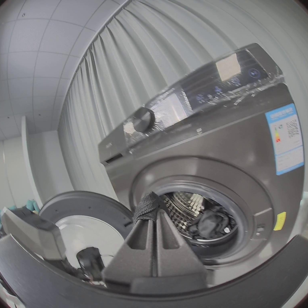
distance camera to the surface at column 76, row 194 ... 29.6 cm
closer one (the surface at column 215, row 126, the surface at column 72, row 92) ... The surface at column 215, row 126
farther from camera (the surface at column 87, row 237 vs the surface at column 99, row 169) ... The surface at column 99, row 169
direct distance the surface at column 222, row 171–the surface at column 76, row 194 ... 43.1 cm
